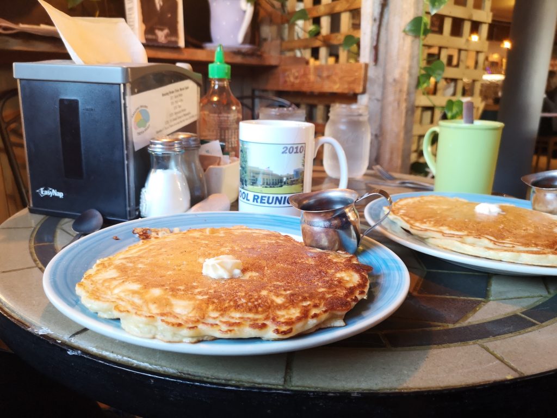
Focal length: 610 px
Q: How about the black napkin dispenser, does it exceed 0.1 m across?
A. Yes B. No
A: A
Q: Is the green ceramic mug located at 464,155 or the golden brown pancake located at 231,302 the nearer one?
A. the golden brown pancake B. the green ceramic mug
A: A
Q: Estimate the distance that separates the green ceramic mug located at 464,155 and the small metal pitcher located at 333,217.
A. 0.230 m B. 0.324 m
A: B
